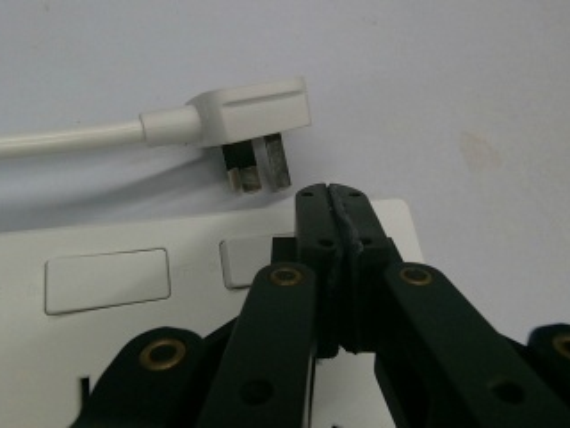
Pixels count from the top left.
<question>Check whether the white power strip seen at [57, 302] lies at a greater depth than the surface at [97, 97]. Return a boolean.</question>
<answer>false</answer>
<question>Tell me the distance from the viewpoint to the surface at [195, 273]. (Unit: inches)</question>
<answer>approx. 4.2 in</answer>
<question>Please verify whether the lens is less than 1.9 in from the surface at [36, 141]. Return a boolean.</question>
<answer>false</answer>
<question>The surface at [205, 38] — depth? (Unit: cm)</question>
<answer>approx. 16.5 cm</answer>
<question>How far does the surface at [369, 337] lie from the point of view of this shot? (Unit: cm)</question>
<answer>approx. 7.9 cm</answer>
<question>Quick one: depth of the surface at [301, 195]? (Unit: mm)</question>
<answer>approx. 101 mm</answer>
